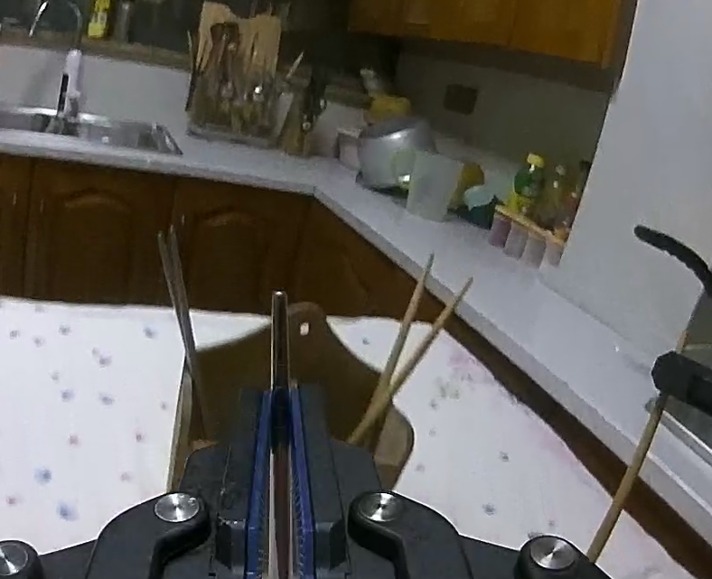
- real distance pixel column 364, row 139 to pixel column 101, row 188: 0.72 metres
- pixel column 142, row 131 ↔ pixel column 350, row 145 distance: 0.68 metres
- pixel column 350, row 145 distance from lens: 1.81 metres
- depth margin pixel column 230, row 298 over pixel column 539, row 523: 0.99 metres
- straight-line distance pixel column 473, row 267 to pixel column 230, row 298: 0.70 metres
